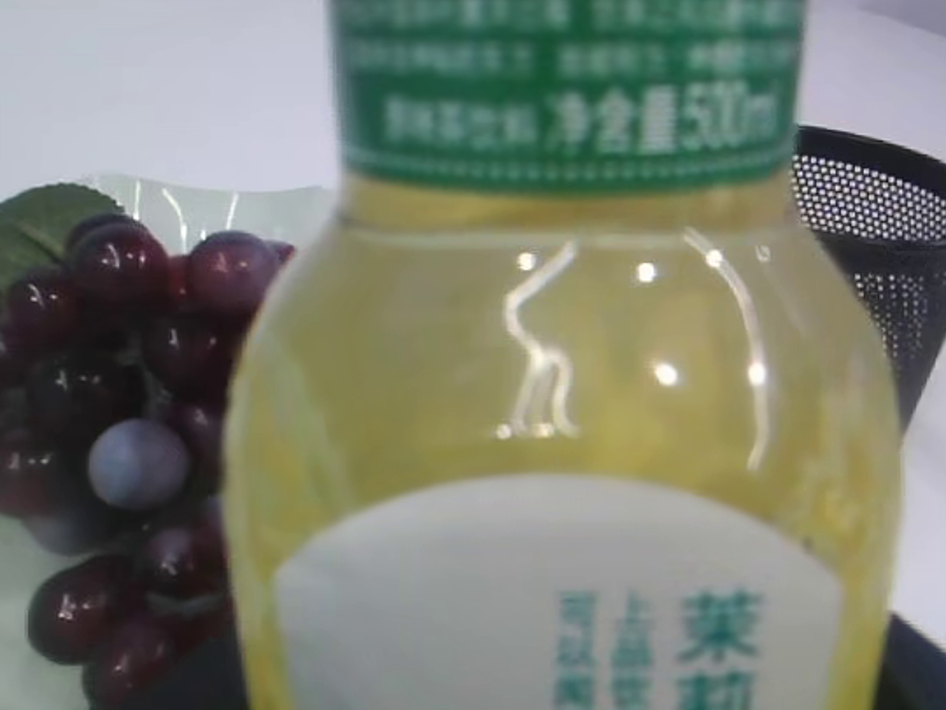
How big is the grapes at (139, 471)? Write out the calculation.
Physical span ≈ 1.8 cm
Opposite edges: (139, 419), (139, 511)
Span in pixels = 511 − 419 = 92 px
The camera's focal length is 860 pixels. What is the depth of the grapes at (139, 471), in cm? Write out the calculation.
Distance = focal length × physical span / span in pixels = 860 × 1.8 / 92 = 16.8 cm
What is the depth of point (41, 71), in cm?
51.7
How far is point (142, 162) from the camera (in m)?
0.42
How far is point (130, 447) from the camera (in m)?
0.17
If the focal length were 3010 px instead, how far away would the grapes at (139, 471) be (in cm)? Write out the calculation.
Distance = focal length × physical span / span in pixels = 3010 × 1.8 / 92 = 58.9 cm
